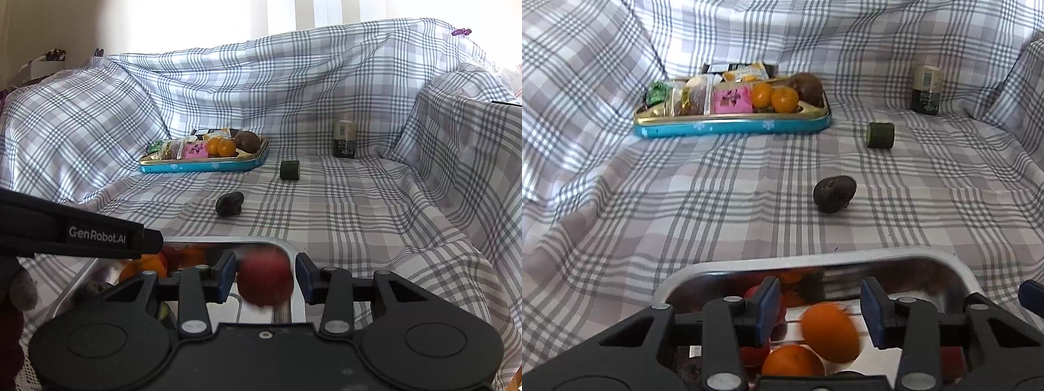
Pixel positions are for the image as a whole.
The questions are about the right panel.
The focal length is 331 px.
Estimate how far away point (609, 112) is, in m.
0.432
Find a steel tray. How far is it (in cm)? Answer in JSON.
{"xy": [961, 274], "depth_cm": 25.7}
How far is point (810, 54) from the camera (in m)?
0.596
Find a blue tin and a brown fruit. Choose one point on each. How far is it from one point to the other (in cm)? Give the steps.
Blue tin: pixel (730, 125), depth ≈ 44.4 cm
Brown fruit: pixel (808, 86), depth ≈ 48.2 cm
Gap in the image plane ≈ 12.8 cm
Depth gap = 48.2 - 44.4 = 3.8 cm
Distance = √(gap in the image plane² + depth gap²) = √(12.8² + 3.8²) = 13.4 cm
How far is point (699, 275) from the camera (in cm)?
24.8
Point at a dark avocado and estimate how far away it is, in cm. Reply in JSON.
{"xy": [834, 193], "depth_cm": 32.2}
